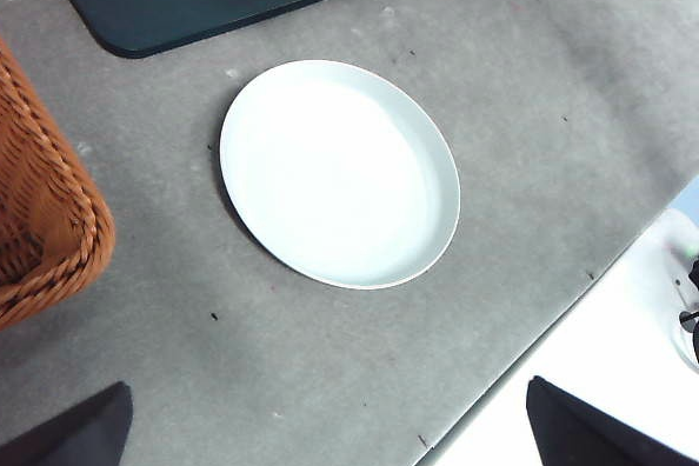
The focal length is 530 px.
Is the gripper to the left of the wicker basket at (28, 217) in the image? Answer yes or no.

no

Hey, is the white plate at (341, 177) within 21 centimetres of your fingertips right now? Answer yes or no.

no

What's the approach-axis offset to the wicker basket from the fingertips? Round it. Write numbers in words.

nineteen centimetres

